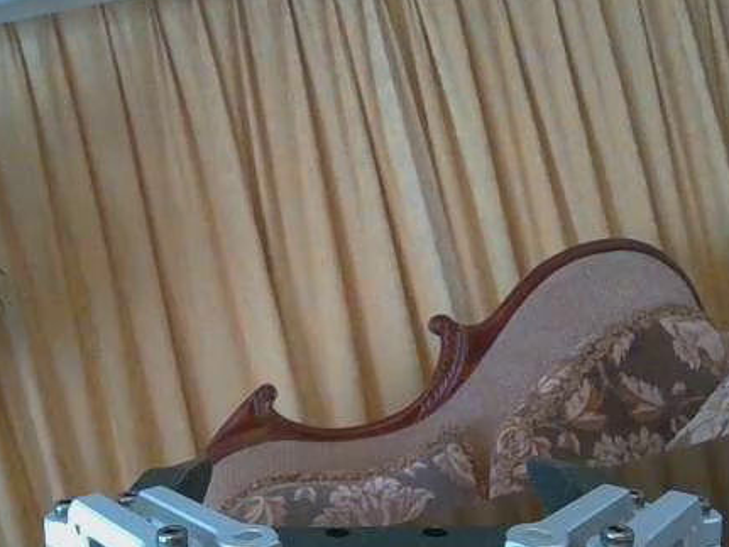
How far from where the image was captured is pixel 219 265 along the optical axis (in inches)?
96.49

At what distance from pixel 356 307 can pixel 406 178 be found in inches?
20.26

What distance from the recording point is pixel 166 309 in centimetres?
241.0

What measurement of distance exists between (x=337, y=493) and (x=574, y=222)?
152.5 centimetres

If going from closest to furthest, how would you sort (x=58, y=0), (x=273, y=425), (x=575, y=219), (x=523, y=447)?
(x=523, y=447) → (x=273, y=425) → (x=58, y=0) → (x=575, y=219)

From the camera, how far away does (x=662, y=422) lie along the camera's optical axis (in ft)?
5.59

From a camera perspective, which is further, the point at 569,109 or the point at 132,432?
the point at 569,109

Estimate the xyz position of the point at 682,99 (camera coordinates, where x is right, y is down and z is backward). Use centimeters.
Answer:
(126.6, -69.1, -274.0)

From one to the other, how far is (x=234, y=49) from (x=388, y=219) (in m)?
0.85

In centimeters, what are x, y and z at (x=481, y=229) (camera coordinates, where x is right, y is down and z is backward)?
(44.5, -16.6, -258.9)

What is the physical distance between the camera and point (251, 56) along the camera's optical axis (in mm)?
2515

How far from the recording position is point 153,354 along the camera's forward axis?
238.7 cm

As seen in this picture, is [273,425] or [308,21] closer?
[273,425]

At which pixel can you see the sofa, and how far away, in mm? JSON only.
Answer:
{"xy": [589, 383], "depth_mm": 1750}

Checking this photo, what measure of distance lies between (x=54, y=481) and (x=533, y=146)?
7.126 feet

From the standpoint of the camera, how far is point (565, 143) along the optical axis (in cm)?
266.3

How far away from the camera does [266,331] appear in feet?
7.92

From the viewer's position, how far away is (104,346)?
7.757ft
